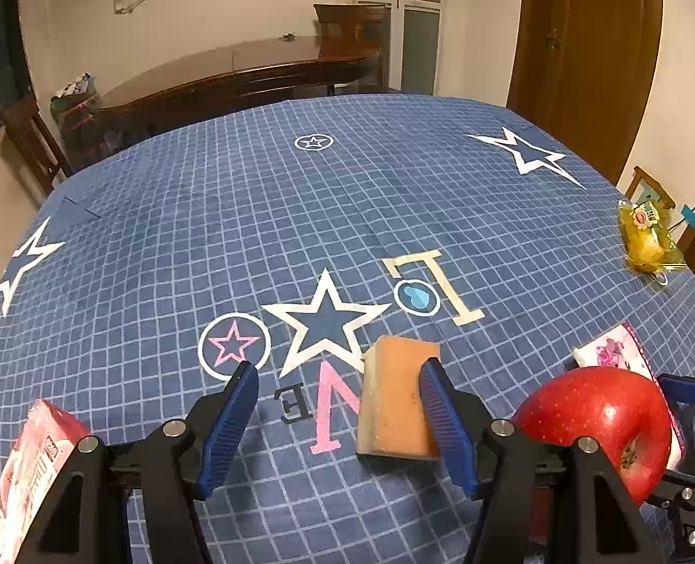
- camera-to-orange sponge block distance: 11 cm
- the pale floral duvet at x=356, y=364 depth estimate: not found
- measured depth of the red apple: 7 cm
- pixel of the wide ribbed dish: wide ribbed dish not found
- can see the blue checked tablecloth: true
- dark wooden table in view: true
